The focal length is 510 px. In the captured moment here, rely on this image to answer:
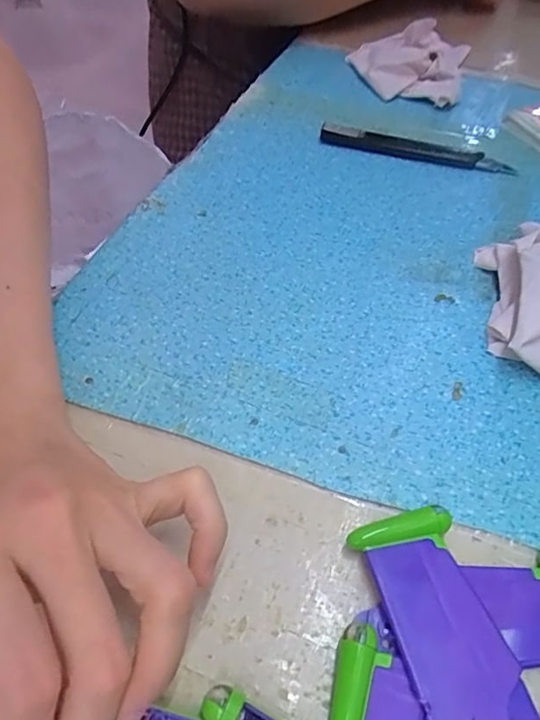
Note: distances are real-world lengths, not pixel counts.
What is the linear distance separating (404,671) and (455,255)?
235 mm

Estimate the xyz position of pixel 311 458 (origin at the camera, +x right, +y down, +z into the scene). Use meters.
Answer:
(0.019, 0.046, 0.238)

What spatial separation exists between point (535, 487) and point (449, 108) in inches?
12.89

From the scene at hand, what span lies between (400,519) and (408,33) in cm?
45.2

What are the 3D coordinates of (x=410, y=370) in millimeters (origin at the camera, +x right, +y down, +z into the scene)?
(74, 6, 270)

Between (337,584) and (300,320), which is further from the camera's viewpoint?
(300,320)

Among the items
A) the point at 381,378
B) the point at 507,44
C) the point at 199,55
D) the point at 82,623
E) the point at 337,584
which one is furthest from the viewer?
the point at 199,55

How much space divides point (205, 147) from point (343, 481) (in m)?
0.279

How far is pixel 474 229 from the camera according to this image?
34.0 centimetres

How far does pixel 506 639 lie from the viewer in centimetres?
18.9

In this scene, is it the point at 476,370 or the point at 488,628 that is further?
the point at 476,370

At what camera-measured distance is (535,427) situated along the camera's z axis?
25.0cm

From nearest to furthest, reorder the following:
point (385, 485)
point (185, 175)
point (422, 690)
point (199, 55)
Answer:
point (422, 690) < point (385, 485) < point (185, 175) < point (199, 55)

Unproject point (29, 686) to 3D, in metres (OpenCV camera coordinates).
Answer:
(-0.062, 0.084, 0.132)

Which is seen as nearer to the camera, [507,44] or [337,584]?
[337,584]

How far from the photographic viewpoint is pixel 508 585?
20.3 cm

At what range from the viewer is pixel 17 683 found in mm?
132

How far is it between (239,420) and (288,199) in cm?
17.9

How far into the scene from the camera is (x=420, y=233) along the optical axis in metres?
0.335

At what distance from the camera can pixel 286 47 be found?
49.0 centimetres

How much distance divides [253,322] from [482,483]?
14.2cm

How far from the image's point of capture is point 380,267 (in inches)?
12.45

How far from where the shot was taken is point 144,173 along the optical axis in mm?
525
